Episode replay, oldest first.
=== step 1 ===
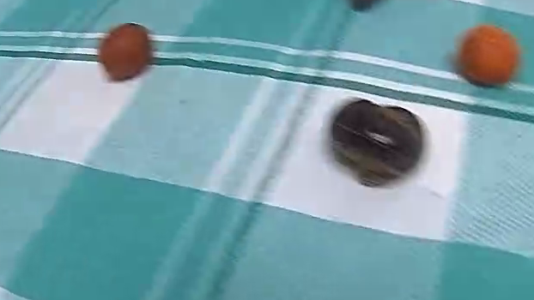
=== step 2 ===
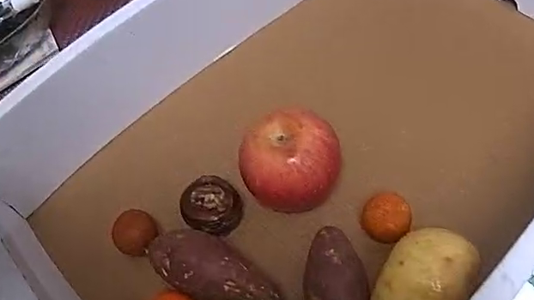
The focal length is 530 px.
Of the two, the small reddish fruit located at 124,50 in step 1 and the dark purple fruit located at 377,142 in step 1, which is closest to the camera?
The dark purple fruit
